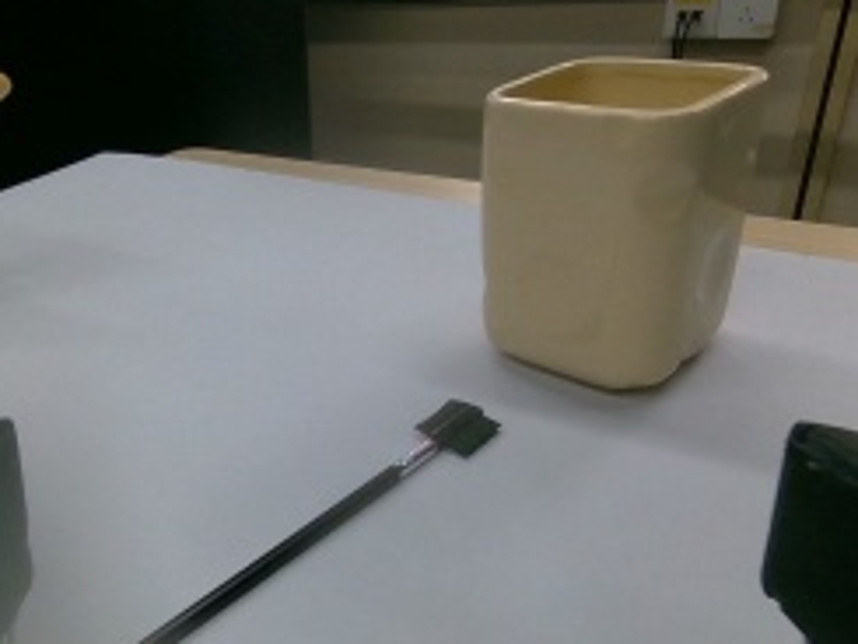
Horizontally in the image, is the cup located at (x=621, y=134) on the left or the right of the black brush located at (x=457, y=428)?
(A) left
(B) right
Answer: (B)
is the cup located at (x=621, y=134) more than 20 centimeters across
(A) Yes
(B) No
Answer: (B)
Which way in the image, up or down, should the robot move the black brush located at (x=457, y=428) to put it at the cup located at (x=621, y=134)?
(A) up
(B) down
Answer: (A)
